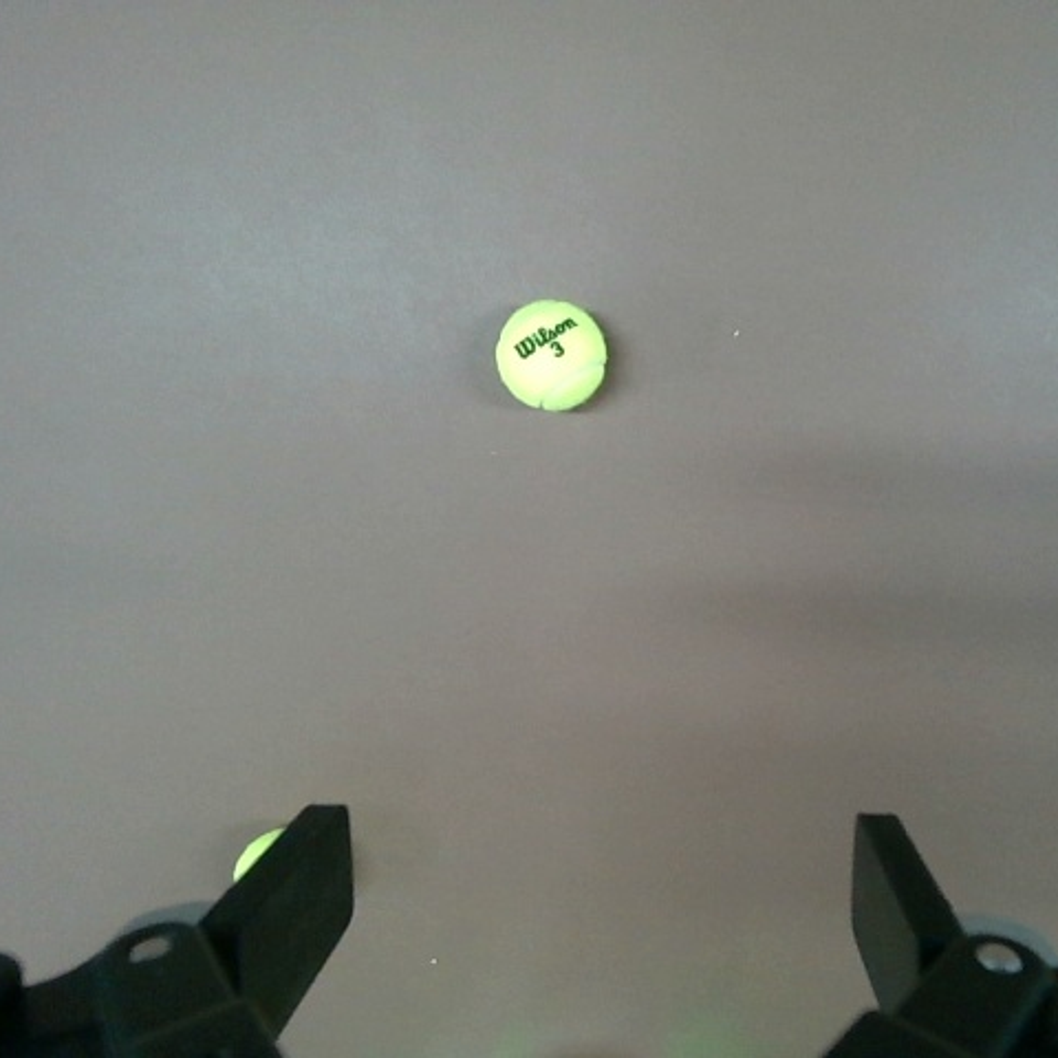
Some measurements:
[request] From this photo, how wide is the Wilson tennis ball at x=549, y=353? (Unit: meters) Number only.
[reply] 0.066
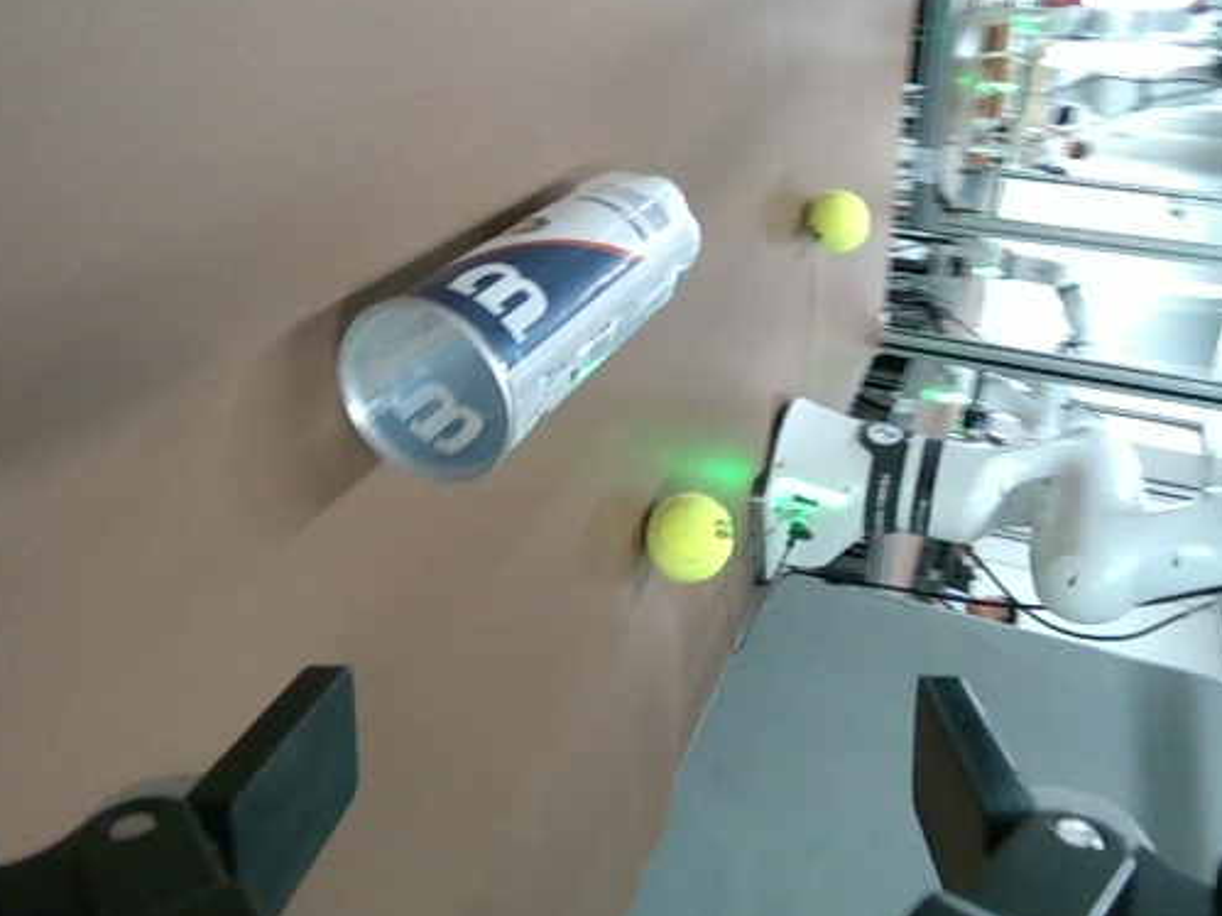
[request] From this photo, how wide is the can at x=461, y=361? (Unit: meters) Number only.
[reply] 0.072
